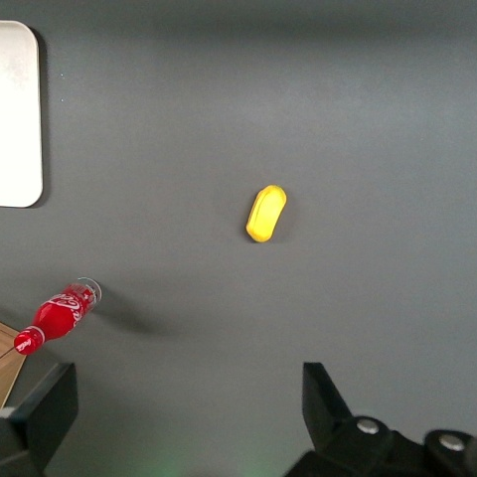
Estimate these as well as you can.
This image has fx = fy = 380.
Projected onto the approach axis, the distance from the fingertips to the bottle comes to 33.6 cm.
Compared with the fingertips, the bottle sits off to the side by 19.1 cm left.
